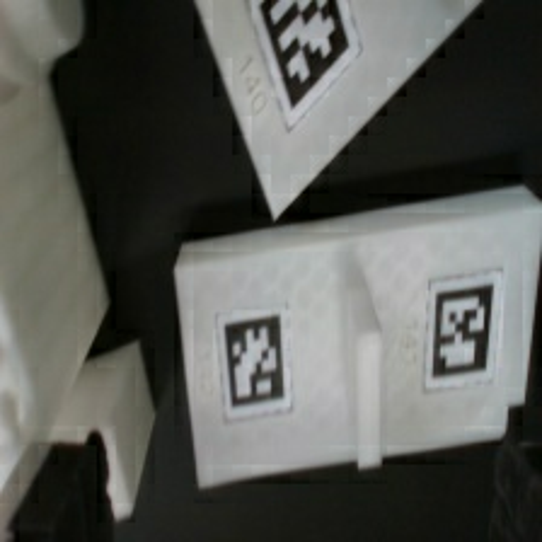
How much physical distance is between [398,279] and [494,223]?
33 millimetres

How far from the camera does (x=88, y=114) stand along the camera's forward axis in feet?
0.422

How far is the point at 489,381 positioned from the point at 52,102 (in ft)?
0.535

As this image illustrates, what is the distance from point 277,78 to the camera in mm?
117

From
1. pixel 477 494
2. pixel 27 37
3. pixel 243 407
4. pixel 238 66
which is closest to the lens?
pixel 27 37

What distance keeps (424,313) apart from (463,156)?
1.34 inches

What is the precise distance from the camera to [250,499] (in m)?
0.168

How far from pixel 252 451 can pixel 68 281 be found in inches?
2.86

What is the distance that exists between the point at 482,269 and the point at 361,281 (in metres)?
0.042

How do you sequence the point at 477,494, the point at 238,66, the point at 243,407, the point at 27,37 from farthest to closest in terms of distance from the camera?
the point at 477,494 > the point at 243,407 > the point at 238,66 > the point at 27,37

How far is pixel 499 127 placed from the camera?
0.134 meters

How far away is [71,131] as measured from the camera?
0.130 m

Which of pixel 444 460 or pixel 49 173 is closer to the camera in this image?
pixel 49 173

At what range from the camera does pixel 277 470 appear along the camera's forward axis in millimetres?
150

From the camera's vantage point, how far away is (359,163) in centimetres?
13.5

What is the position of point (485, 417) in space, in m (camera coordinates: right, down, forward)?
(0.080, 0.032, 0.146)

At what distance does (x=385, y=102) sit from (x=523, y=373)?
0.253ft

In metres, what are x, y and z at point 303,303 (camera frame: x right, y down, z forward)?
(0.010, 0.007, 0.134)

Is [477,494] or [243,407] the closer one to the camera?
[243,407]

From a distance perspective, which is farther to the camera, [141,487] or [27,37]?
[141,487]

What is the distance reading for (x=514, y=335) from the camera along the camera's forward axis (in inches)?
5.44

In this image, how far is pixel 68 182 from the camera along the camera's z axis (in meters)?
0.130

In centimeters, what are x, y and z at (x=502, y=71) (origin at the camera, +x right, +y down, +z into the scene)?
(7.7, -3.7, 12.9)
